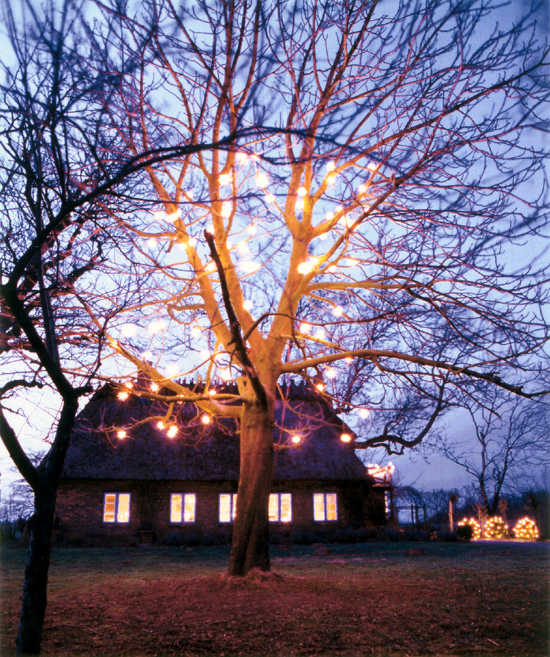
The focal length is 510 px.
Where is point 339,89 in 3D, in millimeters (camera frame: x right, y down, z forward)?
(987, -3670, 7832)

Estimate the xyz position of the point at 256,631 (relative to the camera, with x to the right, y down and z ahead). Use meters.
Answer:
(-0.17, 2.81, 4.72)

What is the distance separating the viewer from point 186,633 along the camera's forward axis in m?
4.67

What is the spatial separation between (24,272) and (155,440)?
18.5 meters

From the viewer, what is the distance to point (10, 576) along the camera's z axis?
31.8ft

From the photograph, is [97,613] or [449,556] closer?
[97,613]

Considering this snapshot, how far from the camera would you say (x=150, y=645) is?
4.32 metres

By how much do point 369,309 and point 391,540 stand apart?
10.6 metres

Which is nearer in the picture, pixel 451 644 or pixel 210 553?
pixel 451 644

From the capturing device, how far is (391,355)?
23.6 ft

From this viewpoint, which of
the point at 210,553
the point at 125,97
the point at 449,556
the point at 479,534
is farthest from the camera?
the point at 479,534

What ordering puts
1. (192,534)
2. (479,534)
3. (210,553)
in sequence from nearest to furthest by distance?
(210,553) < (192,534) < (479,534)

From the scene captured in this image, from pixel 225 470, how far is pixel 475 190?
54.4 feet

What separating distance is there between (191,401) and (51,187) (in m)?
4.20

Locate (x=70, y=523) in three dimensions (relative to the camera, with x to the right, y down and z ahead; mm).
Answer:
(-7822, 7479, 19531)

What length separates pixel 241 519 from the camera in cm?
755

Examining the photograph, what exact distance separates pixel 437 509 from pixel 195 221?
64.6 meters

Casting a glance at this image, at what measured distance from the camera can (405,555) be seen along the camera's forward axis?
42.9 ft

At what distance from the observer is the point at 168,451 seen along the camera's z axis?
69.8ft

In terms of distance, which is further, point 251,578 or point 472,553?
point 472,553

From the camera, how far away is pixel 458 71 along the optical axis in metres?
6.55

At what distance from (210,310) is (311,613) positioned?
15.8 ft

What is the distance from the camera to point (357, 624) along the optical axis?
492 centimetres
